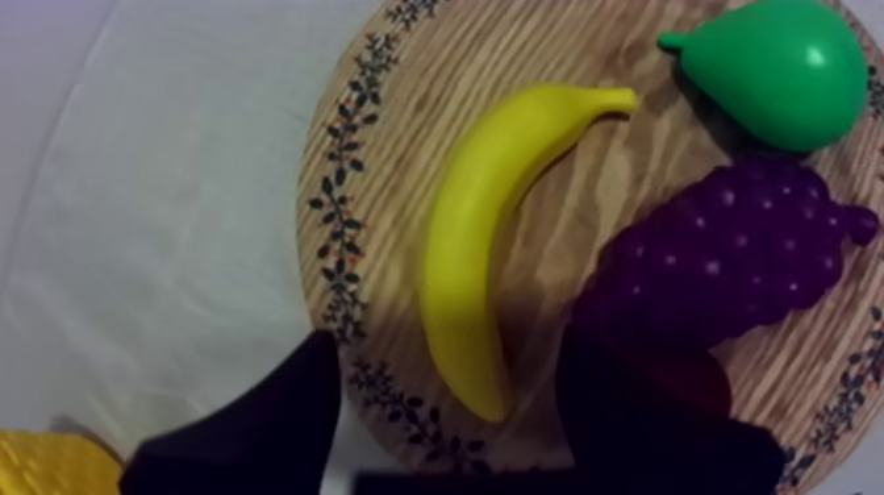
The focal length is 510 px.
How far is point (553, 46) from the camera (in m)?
0.236
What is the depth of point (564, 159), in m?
0.232
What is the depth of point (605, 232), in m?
0.224
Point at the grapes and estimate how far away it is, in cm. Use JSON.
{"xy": [724, 263], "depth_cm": 16.6}
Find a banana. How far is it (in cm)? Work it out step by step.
Pixel: (482, 250)
Opposite edges: (439, 373), (563, 84)
Apparent size = sqrt((563 - 439)^2 + (373 - 84)^2) = 314 px
Physical size ≈ 13.6 cm
Distance = focal length * physical size / apparent size = 510 * 13.6 / 314 = 22.1 cm
